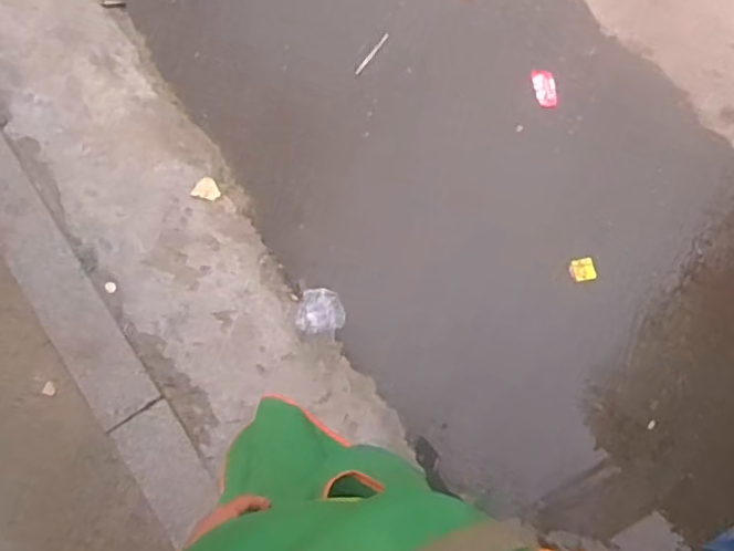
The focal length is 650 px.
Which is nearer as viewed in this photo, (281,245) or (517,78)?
(281,245)

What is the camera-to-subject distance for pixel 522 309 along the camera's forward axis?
163.6 centimetres

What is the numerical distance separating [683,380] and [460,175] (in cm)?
76.2

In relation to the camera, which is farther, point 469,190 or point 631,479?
point 469,190

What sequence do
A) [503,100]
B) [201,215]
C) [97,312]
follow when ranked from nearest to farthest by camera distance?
[97,312]
[201,215]
[503,100]

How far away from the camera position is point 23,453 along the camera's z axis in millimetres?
1339

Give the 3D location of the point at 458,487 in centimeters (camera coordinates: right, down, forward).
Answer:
(21.3, 49.4, 152.5)

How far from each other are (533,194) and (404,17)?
0.673 metres

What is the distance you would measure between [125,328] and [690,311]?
1379mm

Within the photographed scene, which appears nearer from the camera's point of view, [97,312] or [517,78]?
[97,312]

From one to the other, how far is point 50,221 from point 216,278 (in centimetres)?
40.8

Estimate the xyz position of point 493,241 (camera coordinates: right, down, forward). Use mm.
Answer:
(329, -88, 1699)

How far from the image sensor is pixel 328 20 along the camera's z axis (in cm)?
194.8

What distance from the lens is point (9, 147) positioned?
1.594 m

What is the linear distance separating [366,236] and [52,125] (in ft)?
2.771

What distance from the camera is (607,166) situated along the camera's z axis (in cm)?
181.6

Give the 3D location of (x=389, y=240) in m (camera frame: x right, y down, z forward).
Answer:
(0.059, -0.091, 1.714)

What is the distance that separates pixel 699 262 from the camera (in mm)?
1710

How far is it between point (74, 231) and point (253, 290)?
1.436 ft

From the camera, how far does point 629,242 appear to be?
1723mm

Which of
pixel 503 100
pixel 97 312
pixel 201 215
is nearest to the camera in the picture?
pixel 97 312

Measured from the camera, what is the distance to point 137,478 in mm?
1350

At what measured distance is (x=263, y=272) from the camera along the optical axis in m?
1.629
